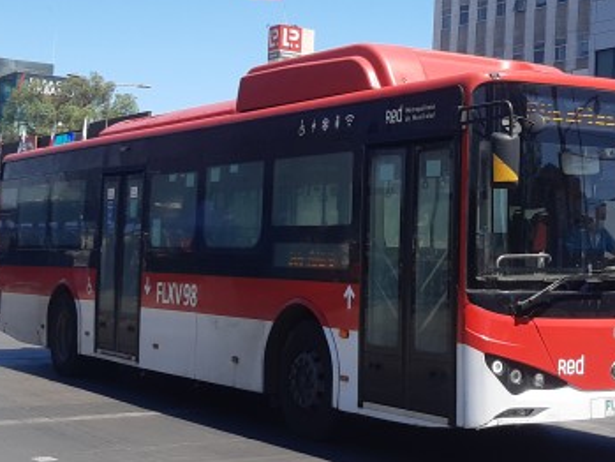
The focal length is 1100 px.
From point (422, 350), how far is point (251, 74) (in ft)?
15.2

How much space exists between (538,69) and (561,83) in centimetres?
80

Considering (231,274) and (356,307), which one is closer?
(356,307)

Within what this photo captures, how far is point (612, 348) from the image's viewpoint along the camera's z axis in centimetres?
911

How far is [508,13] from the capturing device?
2844 inches

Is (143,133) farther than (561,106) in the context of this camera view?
Yes

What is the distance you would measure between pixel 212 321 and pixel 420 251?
3.68 metres

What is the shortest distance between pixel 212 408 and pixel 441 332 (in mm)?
4979

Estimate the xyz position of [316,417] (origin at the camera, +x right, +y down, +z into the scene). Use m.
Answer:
(0.09, 1.79, 10.60)

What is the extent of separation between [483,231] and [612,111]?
1.75 m

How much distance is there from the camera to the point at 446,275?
898 cm

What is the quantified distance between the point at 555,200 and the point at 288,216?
314 cm

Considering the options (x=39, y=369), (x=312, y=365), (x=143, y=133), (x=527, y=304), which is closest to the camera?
(x=527, y=304)

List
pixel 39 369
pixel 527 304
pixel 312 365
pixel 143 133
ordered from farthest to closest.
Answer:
pixel 39 369 → pixel 143 133 → pixel 312 365 → pixel 527 304

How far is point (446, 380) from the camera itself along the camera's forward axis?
892cm

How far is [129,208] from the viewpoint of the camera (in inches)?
568

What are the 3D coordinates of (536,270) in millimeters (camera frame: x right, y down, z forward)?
(1852, 320, 8843)

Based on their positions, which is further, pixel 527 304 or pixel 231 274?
pixel 231 274

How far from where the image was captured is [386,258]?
9739 mm

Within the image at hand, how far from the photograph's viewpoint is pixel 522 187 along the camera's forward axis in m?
8.84

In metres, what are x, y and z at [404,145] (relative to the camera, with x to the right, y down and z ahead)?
(0.86, -0.76, 9.74)

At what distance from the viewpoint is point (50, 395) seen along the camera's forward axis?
14.1 metres

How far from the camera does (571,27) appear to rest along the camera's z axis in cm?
6723
